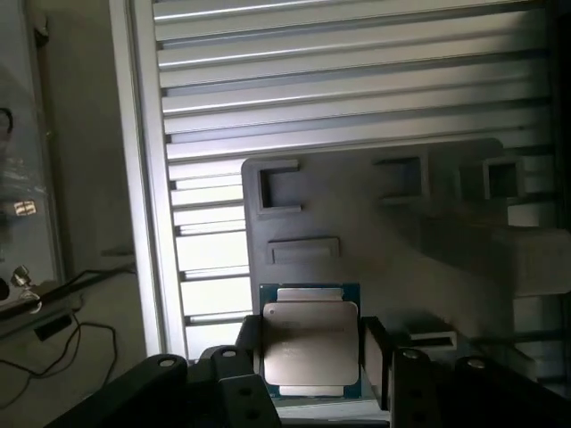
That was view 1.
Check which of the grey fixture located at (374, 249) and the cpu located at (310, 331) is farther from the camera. the grey fixture
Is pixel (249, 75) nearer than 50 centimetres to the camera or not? yes
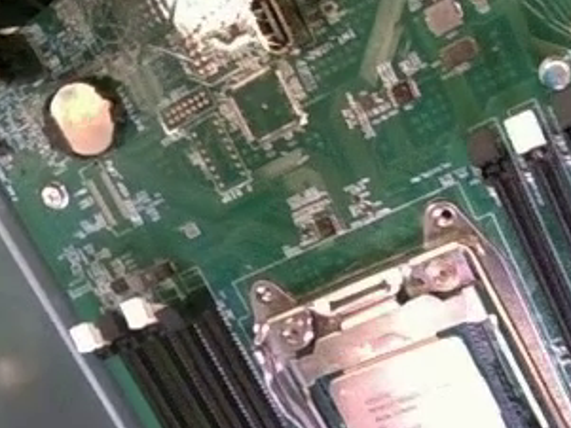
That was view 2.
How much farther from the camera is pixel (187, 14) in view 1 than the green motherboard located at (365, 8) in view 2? 10.5 centimetres
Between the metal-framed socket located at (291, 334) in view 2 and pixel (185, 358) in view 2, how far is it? about 3.9 centimetres
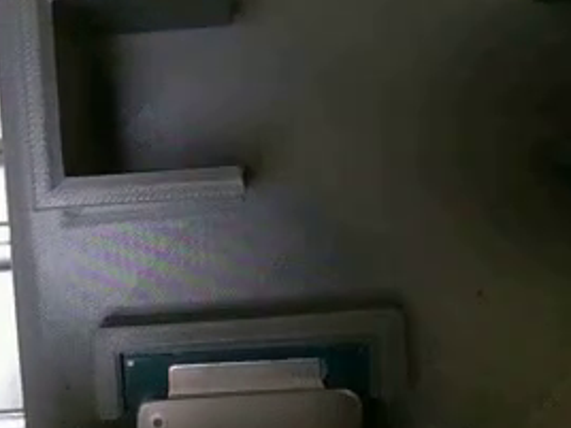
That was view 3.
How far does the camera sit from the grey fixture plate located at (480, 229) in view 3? about 16.7 centimetres
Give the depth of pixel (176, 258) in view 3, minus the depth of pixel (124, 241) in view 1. -95.6 centimetres
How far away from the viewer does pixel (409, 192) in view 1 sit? about 27.3 centimetres
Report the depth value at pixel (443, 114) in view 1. about 28.8 centimetres
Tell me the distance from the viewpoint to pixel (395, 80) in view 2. about 18.9 centimetres
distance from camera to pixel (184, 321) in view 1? about 30.2 centimetres
